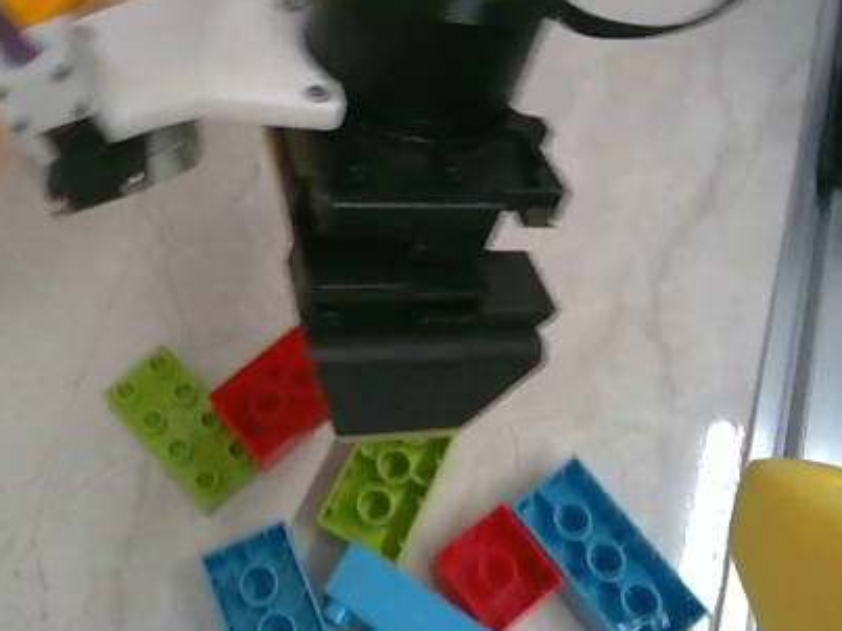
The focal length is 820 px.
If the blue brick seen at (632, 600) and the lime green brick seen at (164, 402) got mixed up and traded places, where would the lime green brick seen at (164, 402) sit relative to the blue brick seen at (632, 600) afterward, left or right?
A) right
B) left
A) right
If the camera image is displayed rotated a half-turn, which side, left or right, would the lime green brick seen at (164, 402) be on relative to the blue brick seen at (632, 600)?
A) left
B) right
B) right
